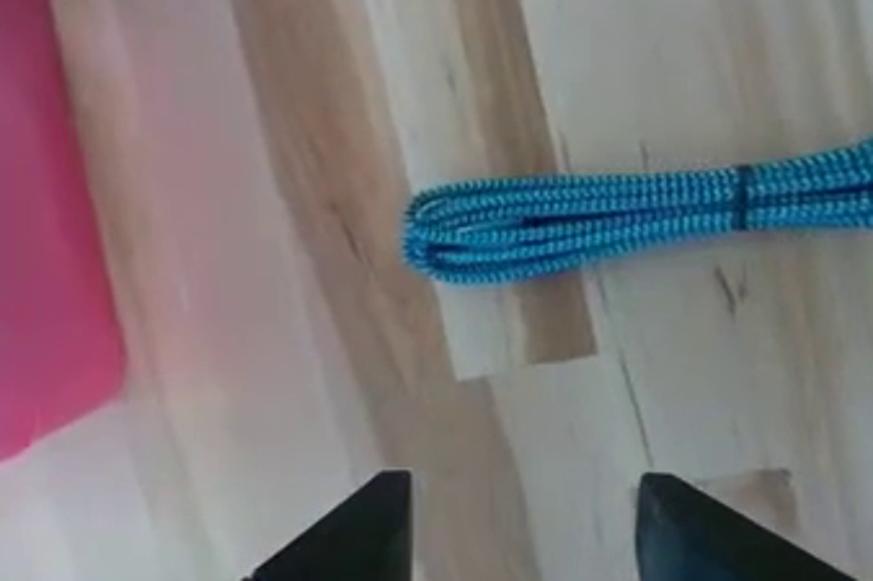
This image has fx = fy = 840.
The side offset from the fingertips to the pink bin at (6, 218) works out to 14.6 centimetres to the left.
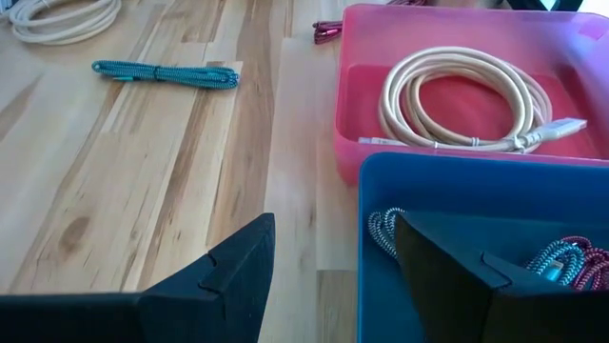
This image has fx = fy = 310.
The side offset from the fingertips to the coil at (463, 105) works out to 15.0 centimetres to the right.
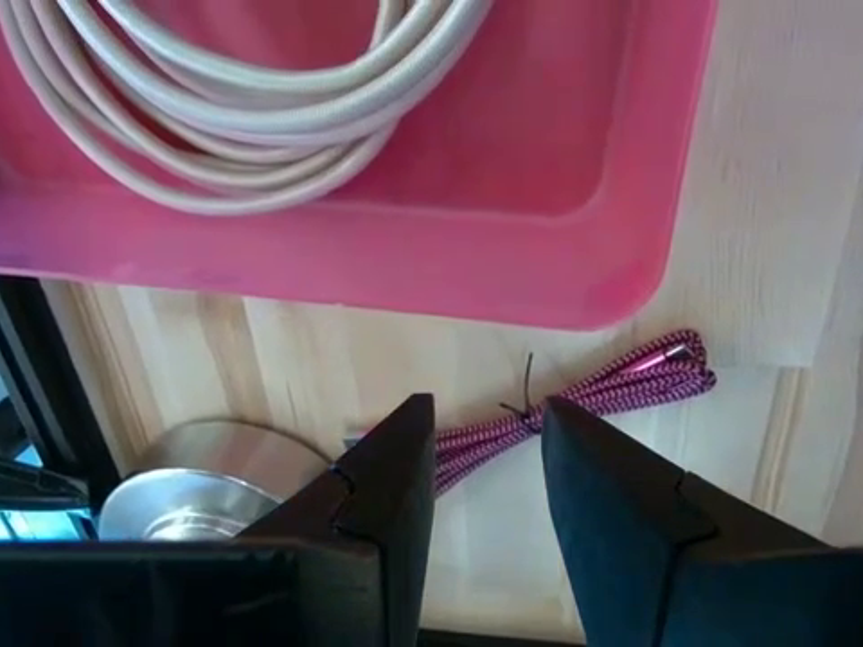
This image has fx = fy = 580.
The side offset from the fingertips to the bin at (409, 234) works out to 2.4 centimetres to the left.
